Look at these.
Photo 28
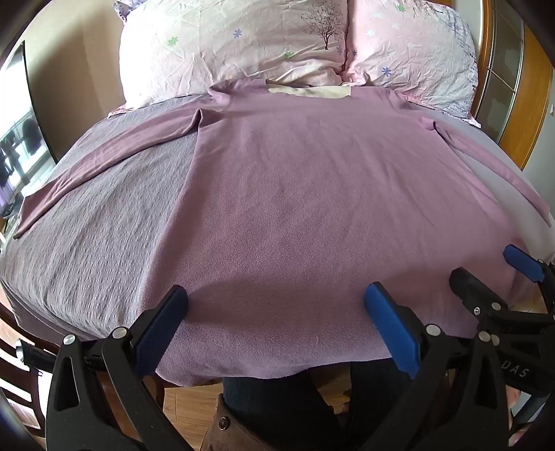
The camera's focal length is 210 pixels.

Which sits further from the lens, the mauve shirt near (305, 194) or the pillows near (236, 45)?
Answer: The pillows.
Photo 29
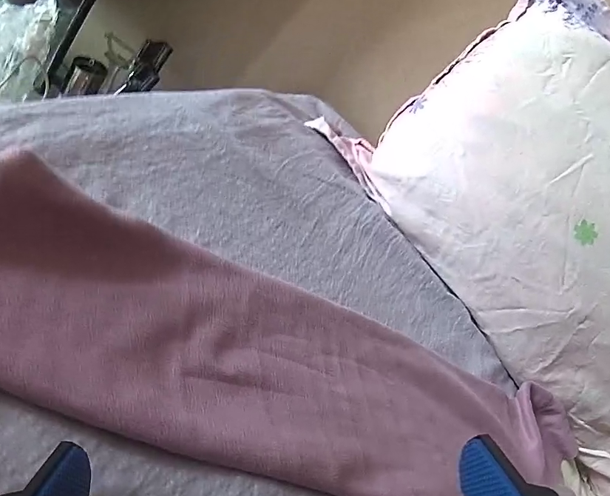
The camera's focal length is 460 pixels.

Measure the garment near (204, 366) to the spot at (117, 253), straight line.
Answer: ~57 mm.
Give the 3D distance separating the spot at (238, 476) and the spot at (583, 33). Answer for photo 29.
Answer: ~513 mm.
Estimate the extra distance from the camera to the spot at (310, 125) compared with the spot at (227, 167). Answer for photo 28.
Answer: ~60 mm.
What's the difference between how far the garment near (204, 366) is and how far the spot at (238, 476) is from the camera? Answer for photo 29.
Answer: ~23 mm.
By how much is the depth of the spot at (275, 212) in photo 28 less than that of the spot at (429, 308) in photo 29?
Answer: 213 mm.
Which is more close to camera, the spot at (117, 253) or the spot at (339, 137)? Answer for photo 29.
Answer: The spot at (117, 253).
